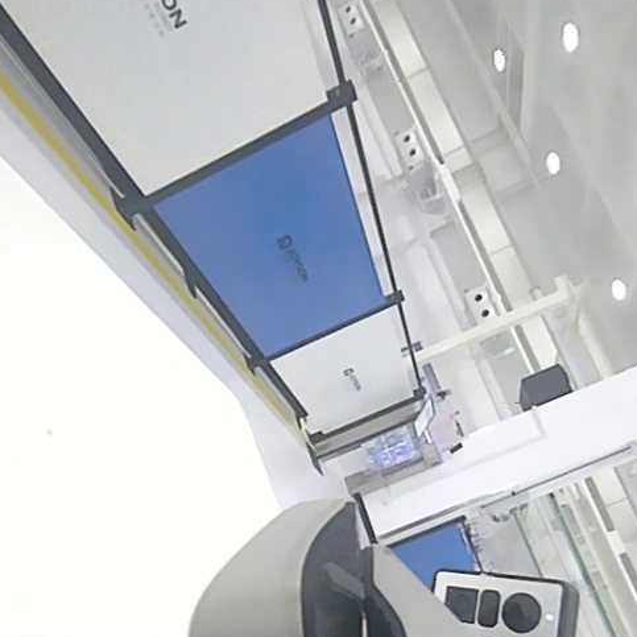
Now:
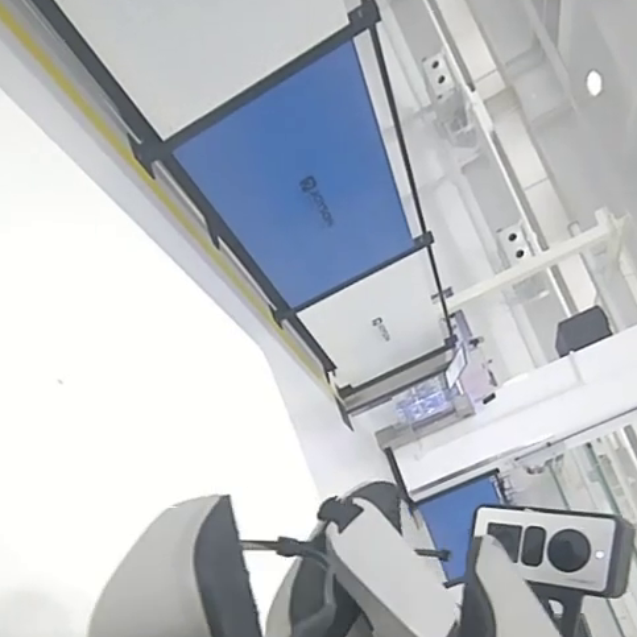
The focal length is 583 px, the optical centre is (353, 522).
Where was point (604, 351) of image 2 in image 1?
[565, 407]
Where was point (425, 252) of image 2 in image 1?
[395, 309]
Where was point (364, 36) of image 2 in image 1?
[341, 112]
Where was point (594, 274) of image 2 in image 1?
[554, 335]
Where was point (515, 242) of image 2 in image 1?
[480, 302]
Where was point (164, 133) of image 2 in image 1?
[146, 189]
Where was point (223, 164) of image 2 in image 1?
[203, 219]
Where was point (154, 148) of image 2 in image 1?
[136, 202]
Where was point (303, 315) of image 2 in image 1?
[277, 364]
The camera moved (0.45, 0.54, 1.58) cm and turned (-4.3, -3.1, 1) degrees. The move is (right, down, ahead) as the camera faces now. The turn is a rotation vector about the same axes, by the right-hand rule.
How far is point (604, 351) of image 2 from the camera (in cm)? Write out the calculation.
In image 1: (565, 407)
Lens distortion: small
With the camera's turn undone = (565, 407) rotated by (4.3, 3.1, -1) degrees = (603, 354)
Disparity in y = 354 - 351 = 3 px, too small to triangulate
Estimated depth ≈ 314.9 cm
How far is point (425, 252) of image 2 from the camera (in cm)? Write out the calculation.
In image 1: (395, 309)
Lens distortion: small
With the camera's turn undone = (395, 309) rotated by (4.3, 3.1, -1) degrees = (424, 256)
Disparity in y = 256 - 252 = 4 px, too small to triangulate
Estimated depth ≈ 258.4 cm
